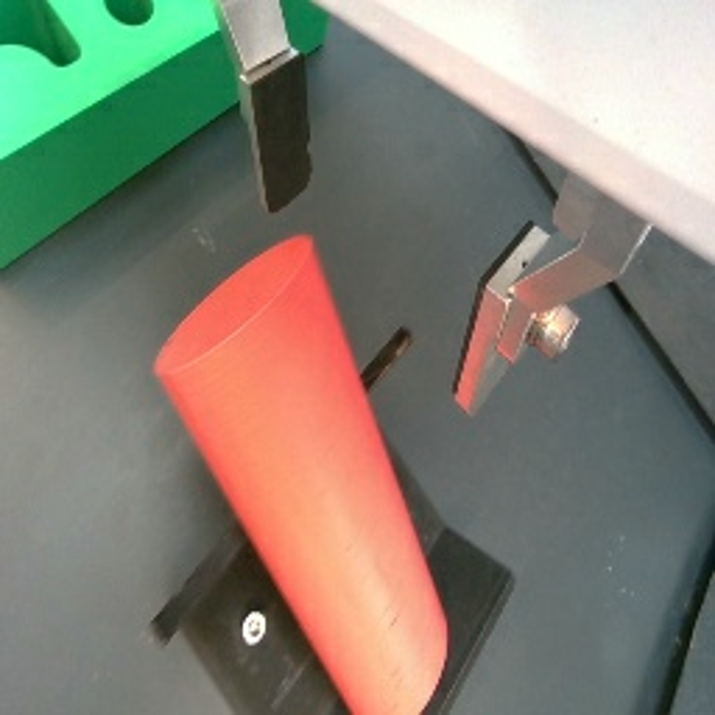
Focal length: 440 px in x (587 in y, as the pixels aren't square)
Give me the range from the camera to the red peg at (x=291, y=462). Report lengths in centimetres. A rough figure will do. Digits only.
12
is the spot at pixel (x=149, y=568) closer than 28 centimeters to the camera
yes
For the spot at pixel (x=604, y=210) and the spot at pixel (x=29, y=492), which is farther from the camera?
spot at pixel (x=29, y=492)
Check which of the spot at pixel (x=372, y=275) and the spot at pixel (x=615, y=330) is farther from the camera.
spot at pixel (x=615, y=330)
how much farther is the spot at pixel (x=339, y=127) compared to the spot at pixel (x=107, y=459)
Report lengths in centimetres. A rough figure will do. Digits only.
9
